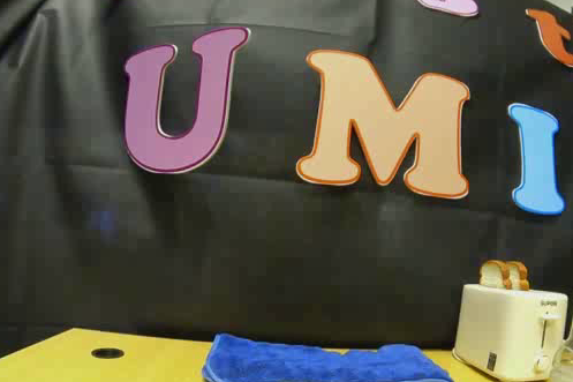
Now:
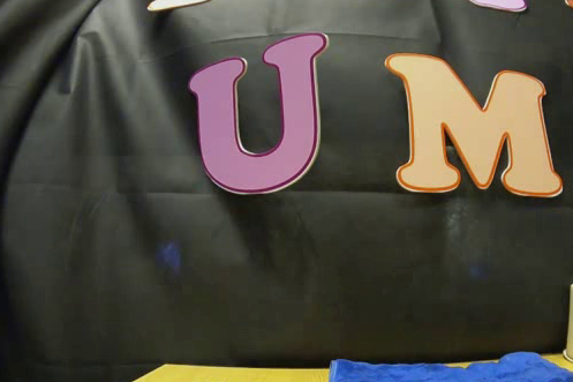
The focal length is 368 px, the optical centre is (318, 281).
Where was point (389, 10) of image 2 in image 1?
[329, 6]
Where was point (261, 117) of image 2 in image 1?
[180, 102]
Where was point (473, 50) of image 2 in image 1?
[404, 50]
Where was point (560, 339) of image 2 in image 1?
[451, 337]
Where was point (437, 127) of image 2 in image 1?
[345, 123]
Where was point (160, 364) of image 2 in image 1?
[69, 327]
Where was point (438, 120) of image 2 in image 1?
[348, 116]
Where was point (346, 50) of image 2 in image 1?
[275, 42]
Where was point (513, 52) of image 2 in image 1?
[447, 56]
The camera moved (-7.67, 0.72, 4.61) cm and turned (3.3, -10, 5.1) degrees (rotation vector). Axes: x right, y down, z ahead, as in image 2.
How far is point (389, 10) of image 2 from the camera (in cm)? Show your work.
In image 1: (329, 6)
Lens distortion: too large to triangulate
Depth by eye ≈ 59.7 cm
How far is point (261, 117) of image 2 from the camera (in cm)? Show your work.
In image 1: (180, 102)
Lens distortion: too large to triangulate
Depth by eye ≈ 59.6 cm
